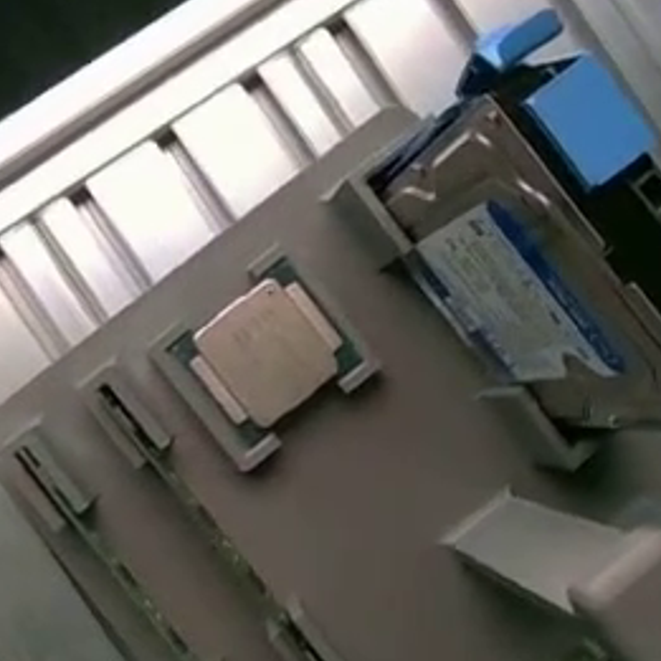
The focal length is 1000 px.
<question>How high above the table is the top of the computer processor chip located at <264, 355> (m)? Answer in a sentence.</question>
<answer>Measured up from the table, the highest point of the computer processor chip located at <264, 355> is at 0.025 m.</answer>
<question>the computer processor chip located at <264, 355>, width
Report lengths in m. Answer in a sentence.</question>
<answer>A gripper closing on the computer processor chip located at <264, 355> needs an opening of about 0.049 m.</answer>
